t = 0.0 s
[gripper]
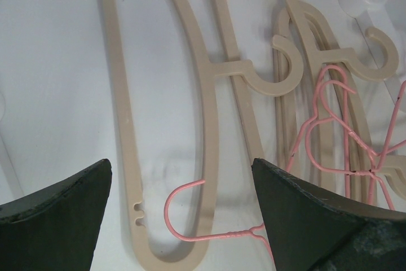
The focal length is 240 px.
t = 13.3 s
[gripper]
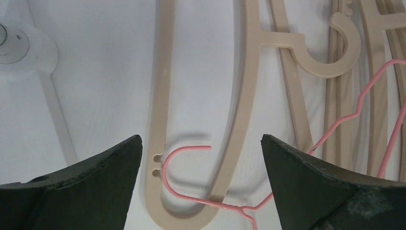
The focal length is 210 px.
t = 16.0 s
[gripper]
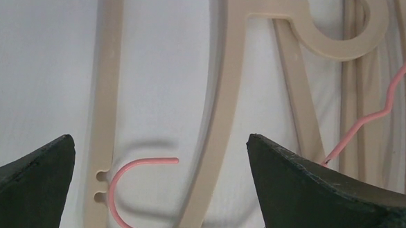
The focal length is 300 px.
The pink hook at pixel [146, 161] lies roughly 80 mm from the fingertips.
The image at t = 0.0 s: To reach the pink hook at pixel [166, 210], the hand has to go left.
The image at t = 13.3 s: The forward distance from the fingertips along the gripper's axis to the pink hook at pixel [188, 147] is 35 mm.
